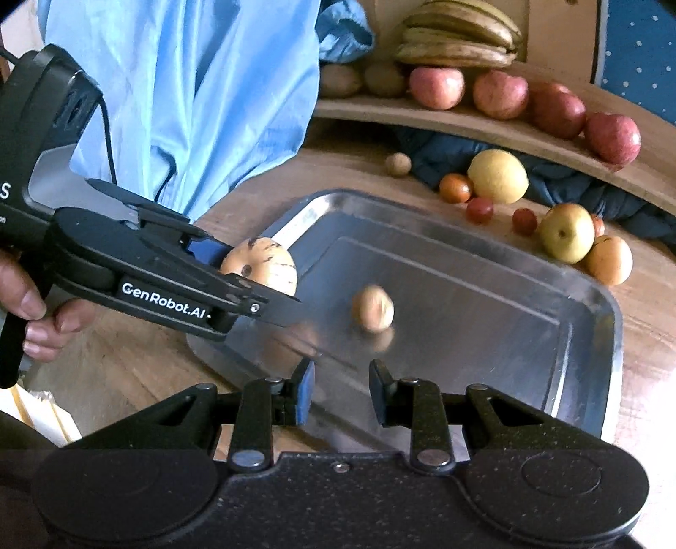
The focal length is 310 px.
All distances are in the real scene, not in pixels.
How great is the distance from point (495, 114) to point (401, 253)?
0.207 metres

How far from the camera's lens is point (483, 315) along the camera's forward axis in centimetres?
21.1

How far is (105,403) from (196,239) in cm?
15.3

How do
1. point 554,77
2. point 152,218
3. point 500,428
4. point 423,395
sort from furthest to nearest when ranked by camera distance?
1. point 554,77
2. point 152,218
3. point 423,395
4. point 500,428

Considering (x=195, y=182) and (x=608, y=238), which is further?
(x=195, y=182)

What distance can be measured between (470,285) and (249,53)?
34.5cm

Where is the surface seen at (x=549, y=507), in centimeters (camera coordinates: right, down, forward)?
(3.6, 3.7, 3.5)

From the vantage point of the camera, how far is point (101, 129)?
0.212m

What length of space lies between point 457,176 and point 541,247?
0.110 meters

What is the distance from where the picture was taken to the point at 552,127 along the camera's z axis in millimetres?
254

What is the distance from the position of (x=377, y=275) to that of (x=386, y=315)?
0.160 ft

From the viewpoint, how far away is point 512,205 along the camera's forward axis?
0.292 m

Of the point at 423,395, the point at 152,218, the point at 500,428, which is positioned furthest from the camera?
the point at 152,218

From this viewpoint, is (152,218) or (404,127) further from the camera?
(404,127)

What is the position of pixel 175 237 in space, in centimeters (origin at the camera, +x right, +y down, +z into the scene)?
(-11.2, -3.5, 18.9)

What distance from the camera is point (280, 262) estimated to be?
0.602ft

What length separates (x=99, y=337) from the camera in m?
0.229

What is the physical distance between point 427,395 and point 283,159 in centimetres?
36.9

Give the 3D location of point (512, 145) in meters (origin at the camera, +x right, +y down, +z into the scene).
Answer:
(0.176, -0.150, 0.266)

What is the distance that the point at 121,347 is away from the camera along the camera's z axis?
22.0 cm

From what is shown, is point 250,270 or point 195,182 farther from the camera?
point 195,182

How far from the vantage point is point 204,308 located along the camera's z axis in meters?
0.123

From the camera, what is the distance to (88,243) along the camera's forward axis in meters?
0.083
